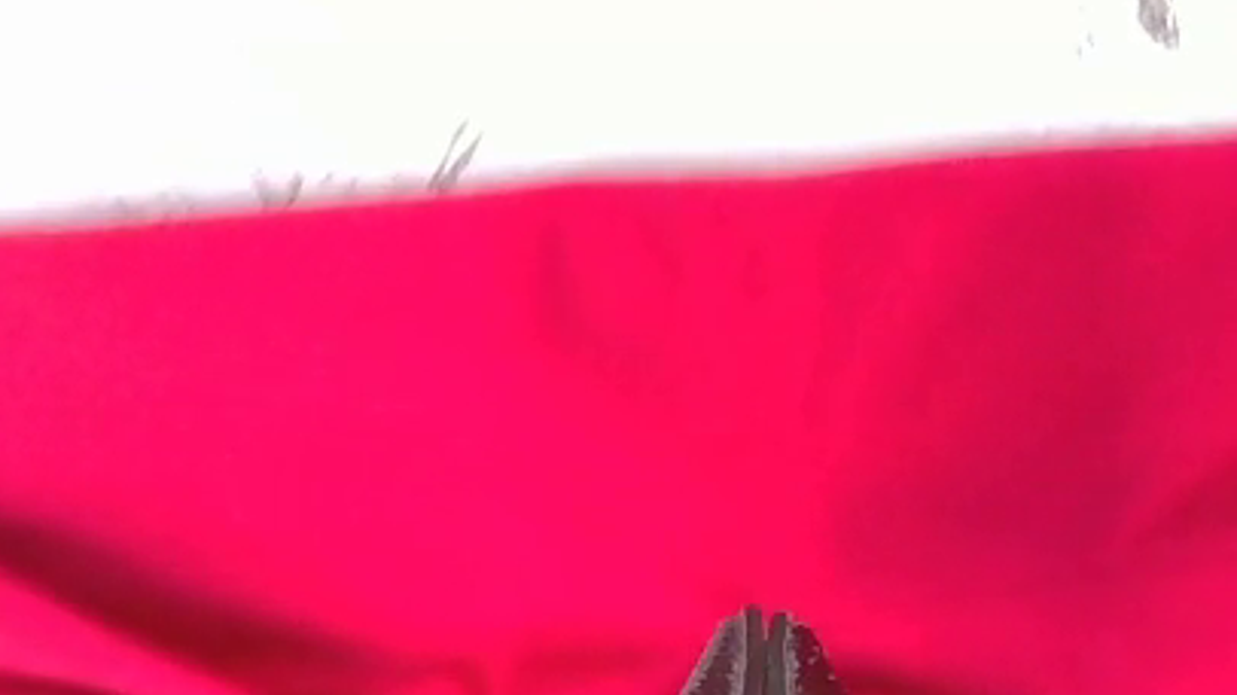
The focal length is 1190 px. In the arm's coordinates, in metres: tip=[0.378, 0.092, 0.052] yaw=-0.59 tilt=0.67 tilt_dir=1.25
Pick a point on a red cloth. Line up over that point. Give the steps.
Red cloth: at (1092, 422)
Spot straight below the gripper: (813, 572)
Error right in the picture ≈ 0.040 m
Error up in the picture ≈ 0.025 m
Picture right, in the arm's axes = (cos(yaw), sin(yaw)) = (cos(-0.59), sin(-0.59)) = (0.831, -0.556)
Picture up, in the arm's axes = (-sin(yaw), cos(yaw)) = (0.556, 0.831)
Move = error right × picture right + error up × picture up = 0.040 × (0.831, -0.556) + 0.025 × (0.556, 0.831) = (0.047, -0.001) m
Target = tip + move = (0.378, 0.092) + (0.047, -0.001) = (0.425, 0.091) m
Distance to move = √(0.047² + (-0.001)²) = 0.047 m
Lined up already (within 0.02 m)? 0.047 ≥ 0.02, so no
